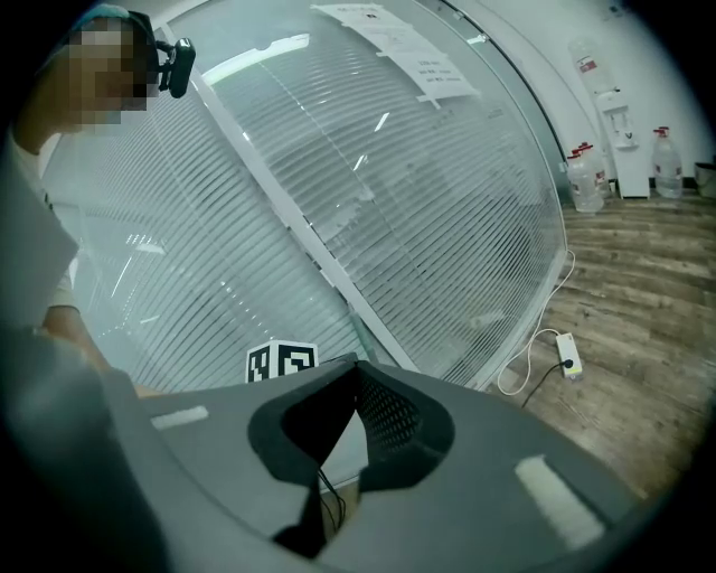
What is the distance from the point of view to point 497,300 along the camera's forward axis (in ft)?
1.771

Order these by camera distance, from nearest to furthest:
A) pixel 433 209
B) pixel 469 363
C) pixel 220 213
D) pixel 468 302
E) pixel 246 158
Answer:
pixel 246 158, pixel 220 213, pixel 433 209, pixel 468 302, pixel 469 363

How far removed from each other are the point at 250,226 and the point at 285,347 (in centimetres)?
27.7

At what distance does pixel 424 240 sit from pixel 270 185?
382 millimetres

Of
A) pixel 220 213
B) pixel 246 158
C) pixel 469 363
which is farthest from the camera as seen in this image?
pixel 469 363

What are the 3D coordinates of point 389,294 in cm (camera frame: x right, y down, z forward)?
(8.2, 4.1, 42.0)

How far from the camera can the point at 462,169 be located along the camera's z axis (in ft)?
1.356

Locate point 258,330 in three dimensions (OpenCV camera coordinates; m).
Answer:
(-0.233, 0.123, 0.359)

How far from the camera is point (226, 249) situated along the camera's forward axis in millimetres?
317

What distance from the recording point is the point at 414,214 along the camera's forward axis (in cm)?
40.3

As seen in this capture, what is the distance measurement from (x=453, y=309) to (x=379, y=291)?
0.264 metres

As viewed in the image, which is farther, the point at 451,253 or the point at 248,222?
the point at 451,253

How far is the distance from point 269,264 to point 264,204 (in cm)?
13.4

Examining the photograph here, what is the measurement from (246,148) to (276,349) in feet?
1.271

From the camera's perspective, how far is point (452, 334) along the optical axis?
500 millimetres

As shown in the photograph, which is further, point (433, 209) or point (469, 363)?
point (469, 363)

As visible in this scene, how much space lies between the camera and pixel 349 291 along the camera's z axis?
14.13 inches

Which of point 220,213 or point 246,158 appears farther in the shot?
point 220,213

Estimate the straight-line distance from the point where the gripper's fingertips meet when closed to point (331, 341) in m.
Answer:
0.329

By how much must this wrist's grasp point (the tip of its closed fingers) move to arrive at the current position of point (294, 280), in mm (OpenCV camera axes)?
(-133, -50, 260)

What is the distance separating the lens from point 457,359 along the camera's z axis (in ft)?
1.738

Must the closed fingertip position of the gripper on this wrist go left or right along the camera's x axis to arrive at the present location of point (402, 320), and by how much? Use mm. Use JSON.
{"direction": "right", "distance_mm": 128}

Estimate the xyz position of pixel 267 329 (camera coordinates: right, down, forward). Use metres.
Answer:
(-0.211, 0.121, 0.365)

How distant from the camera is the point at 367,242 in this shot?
38.6 centimetres

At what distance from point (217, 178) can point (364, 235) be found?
371 millimetres

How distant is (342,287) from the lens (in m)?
0.354

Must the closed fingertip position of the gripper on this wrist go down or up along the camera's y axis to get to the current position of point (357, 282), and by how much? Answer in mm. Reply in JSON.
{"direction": "up", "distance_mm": 44}
